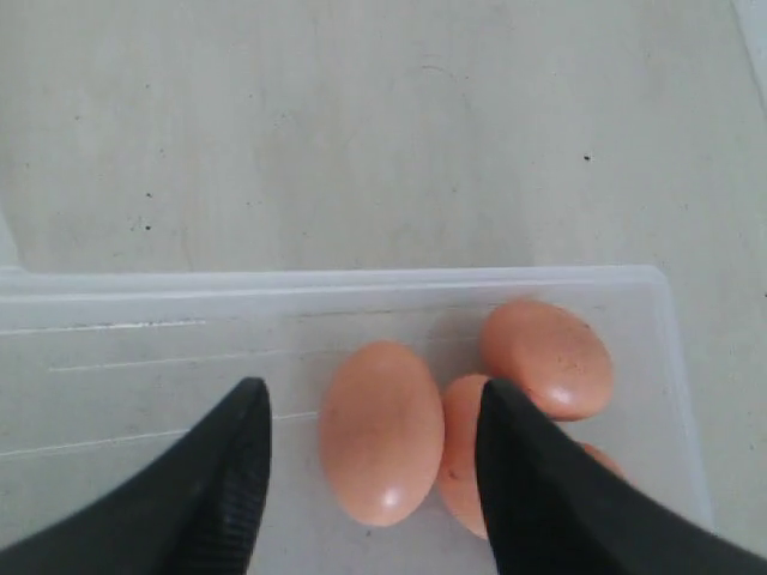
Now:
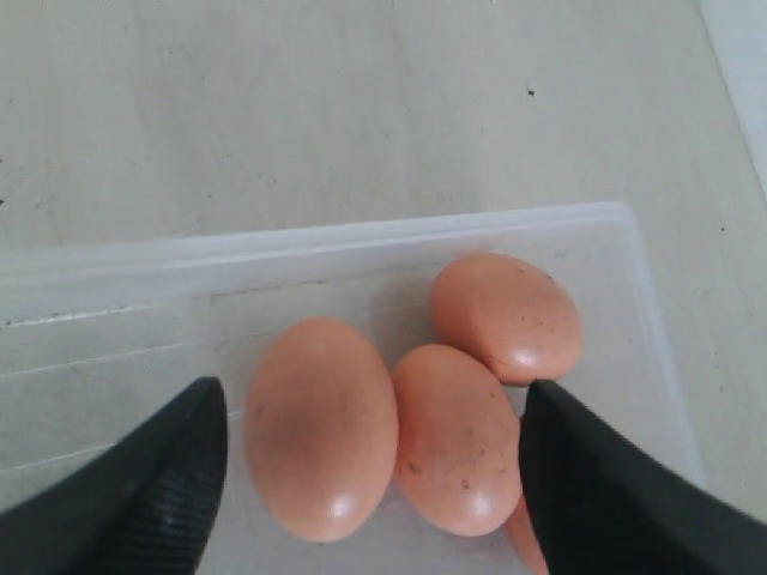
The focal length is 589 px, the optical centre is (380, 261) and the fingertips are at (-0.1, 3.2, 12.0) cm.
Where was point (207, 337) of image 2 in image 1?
[295, 348]
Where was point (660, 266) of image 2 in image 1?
[698, 325]
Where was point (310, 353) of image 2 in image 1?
[376, 370]
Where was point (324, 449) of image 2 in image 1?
[381, 449]
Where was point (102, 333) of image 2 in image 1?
[215, 337]
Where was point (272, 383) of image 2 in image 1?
[346, 391]
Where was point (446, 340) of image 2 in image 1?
[491, 372]
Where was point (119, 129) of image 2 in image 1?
[239, 176]
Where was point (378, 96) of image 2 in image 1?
[449, 156]
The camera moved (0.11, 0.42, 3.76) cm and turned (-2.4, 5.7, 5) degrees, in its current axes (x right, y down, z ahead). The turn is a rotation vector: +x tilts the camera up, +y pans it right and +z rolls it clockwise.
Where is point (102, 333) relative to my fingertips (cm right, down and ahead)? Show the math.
In image 1: (215, 337)
Lens distortion: small
Corrected for the turn = (215, 337) rotated by (2.4, -5.7, -5) degrees = (157, 331)
Shift in x = 157 - 102 = 55 px
Pixels from centre = 157 - 380 = -223 px
Depth = (focal length * move right - pixels from centre * move ahead) / shift = (589 * 0.11 - (-223) * 3.76) / 55 = (64.79 - (-838.48)) / 55 = 903.27 / 55 = 16.4 cm
Right of the camera = (x - centre x) * depth / focal length = (102 - 380) * 16.4 / 589 = -7.7 cm
Down from the camera = (y - centre y) * depth / focal length = (333 - 261) * 16.4 / 589 = 2.0 cm
Offset = (right, down, depth) - fingertips = (-7.7, 2.0, 16.4) - (-0.1, 3.2, 12.0) = (-7.6, -1.2, 4.4) cm
Between the fingers? no
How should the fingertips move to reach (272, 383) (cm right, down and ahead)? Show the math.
In image 1: (346, 391)
Lens distortion: small
Corrected for the turn = (346, 391) rotated by (2.4, -5.7, -5) degrees = (298, 372)
Shift in x = 298 - 272 = 26 px
Pixels from centre = 298 - 380 = -82 px
Depth = (focal length * move right - pixels from centre * move ahead) / shift = (589 * 0.11 - (-82) * 3.76) / 26 = (64.79 - (-308.32)) / 26 = 373.11 / 26 = 14.4 cm
Right of the camera = (x - centre x) * depth / focal length = (272 - 380) * 14.4 / 589 = -2.6 cm
Down from the camera = (y - centre y) * depth / focal length = (383 - 261) * 14.4 / 589 = 3.0 cm
Offset = (right, down, depth) - fingertips = (-2.6, 3.0, 14.4) - (-0.1, 3.2, 12.0) = (-2.5, -0.2, 2.4) cm
Between the fingers? no
